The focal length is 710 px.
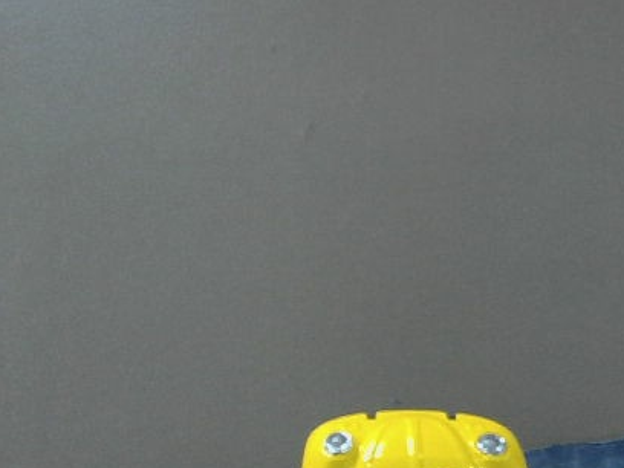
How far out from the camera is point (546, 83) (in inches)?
8.78

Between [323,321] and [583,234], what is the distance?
0.081 metres

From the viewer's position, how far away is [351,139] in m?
0.221

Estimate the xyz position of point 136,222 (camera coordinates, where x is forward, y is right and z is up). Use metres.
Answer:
(0.217, -0.052, 0.003)

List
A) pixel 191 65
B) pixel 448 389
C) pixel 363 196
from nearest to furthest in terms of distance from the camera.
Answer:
pixel 448 389 < pixel 363 196 < pixel 191 65

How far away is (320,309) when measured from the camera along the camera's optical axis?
0.667ft

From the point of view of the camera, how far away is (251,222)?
8.43 inches

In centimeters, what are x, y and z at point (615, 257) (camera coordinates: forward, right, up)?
(20.2, 8.8, -0.7)

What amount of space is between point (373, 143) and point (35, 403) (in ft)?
0.399

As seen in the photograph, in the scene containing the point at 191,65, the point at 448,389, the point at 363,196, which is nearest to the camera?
the point at 448,389

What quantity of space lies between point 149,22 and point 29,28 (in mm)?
40

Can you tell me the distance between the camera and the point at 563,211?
20.8 centimetres

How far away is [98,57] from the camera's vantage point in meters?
0.238

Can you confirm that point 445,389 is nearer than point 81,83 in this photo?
Yes

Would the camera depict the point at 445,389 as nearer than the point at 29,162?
Yes

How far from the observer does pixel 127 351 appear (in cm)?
20.3

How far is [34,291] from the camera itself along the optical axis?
211 millimetres

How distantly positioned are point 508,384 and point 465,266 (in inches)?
1.38

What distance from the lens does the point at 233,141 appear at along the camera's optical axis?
0.224 metres

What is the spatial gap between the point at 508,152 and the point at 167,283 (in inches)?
4.32

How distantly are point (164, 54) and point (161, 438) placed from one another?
121 millimetres

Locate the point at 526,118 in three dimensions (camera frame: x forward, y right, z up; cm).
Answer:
(21.9, 6.8, 3.6)

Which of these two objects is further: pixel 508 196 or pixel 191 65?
pixel 191 65
